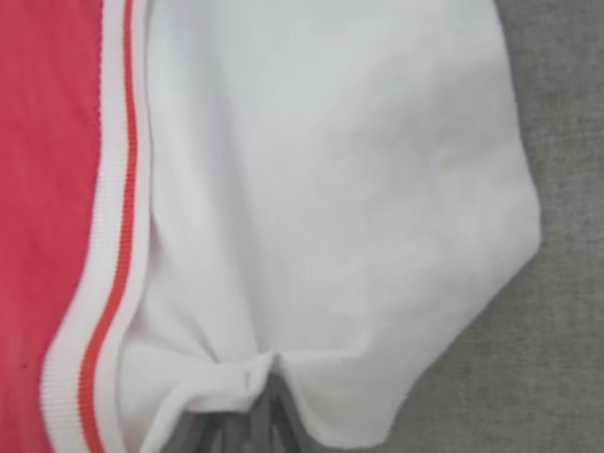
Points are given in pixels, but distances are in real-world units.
Any idea how far pixel (491, 54) is from pixel (42, 109)? Answer: approximately 10.9 centimetres
Along the viewing direction, how far away is pixel (510, 406)? Answer: approximately 11.4 centimetres
depth from camera for pixel (570, 203) Answer: approximately 11.5 centimetres
Tell me how far into the scene pixel (491, 54) sits, measured from the camera. Answer: approximately 11.2 centimetres
How far back from the lens is pixel (9, 229)? Answer: approximately 14.2 centimetres
Which is more close to camera, pixel (243, 126) or pixel (42, 195)? Answer: pixel (243, 126)
From the camera, how far is pixel (42, 109)? Answer: approximately 14.7 centimetres
Please compute the straight-line distance between pixel (243, 126) and pixel (510, 406). Answer: approximately 7.8 centimetres
